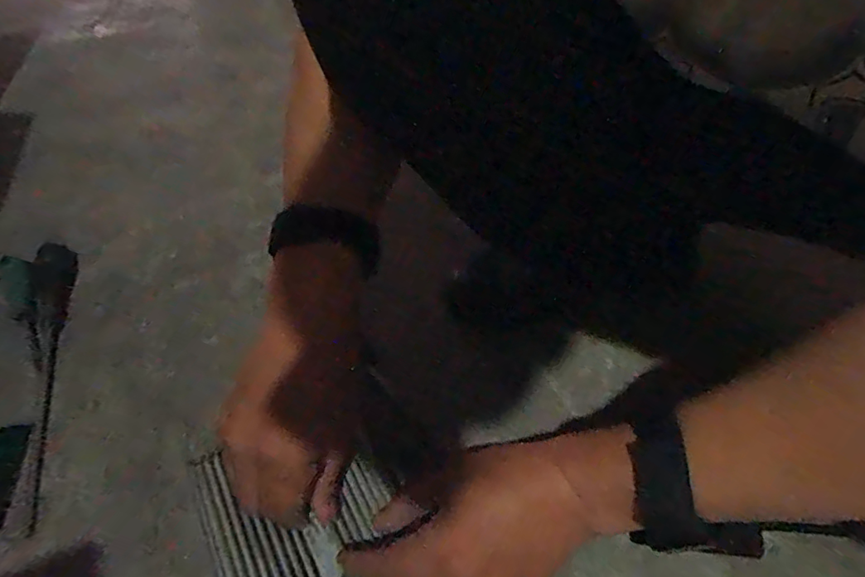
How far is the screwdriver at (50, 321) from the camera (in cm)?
46.2
